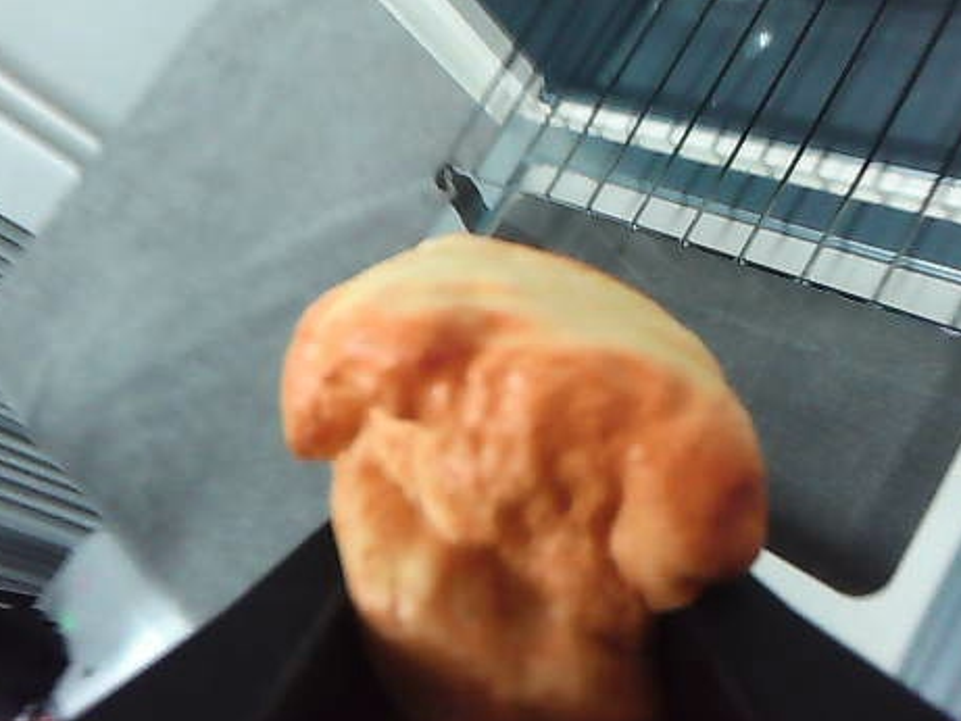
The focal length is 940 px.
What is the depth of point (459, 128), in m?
0.544
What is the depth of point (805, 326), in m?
0.361
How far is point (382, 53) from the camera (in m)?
0.630
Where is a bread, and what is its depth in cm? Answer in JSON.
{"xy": [518, 476], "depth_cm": 7.8}
